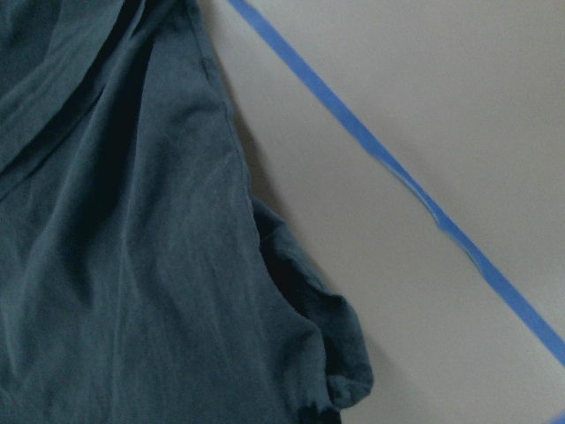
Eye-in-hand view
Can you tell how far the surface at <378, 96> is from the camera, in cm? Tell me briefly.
The surface at <378, 96> is at a depth of 25 centimetres.
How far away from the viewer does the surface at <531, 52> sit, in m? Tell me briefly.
Seen from the camera, the surface at <531, 52> lies at a depth of 0.24 metres.
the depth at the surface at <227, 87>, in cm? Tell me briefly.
The surface at <227, 87> is at a depth of 26 centimetres.
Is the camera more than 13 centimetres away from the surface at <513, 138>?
Yes.
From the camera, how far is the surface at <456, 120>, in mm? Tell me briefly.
The estimated depth of the surface at <456, 120> from the camera is 244 millimetres.
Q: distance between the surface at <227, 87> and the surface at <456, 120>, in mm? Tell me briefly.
Taking depth into account, the surface at <227, 87> and the surface at <456, 120> are 144 millimetres apart.
